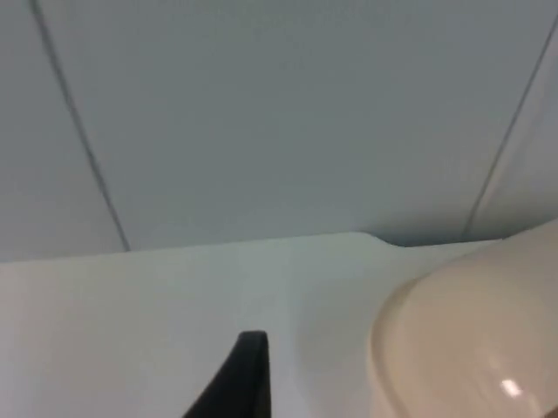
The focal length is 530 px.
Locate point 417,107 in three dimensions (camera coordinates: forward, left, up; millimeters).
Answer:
(477, -120, 99)

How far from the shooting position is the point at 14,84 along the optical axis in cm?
41.6

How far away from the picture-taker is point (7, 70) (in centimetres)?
40.5

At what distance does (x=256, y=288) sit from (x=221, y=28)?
0.28 m

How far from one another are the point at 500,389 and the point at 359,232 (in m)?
0.34

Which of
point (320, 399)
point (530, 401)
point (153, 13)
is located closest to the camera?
point (530, 401)

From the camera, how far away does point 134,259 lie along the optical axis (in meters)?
0.60

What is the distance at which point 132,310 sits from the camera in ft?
1.82

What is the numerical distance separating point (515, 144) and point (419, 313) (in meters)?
0.27

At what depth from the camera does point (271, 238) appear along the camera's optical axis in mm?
613

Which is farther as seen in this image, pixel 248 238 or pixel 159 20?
pixel 248 238

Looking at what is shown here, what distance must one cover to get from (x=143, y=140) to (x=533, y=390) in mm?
356

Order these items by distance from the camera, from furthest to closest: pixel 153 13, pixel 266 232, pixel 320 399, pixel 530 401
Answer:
1. pixel 266 232
2. pixel 320 399
3. pixel 153 13
4. pixel 530 401

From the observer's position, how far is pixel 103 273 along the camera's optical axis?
22.99 inches

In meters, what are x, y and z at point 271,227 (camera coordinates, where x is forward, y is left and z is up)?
(0.599, 0.012, -0.010)

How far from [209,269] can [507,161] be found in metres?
0.33

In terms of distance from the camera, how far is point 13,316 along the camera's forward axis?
55.1 cm

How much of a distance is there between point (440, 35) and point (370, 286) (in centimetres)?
26.4

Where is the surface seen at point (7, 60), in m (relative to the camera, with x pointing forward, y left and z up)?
(0.399, 0.203, 0.117)

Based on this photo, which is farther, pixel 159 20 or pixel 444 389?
pixel 159 20

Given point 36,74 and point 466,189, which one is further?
point 466,189

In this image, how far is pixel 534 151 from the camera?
1.780 feet

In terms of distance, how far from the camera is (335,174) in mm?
537
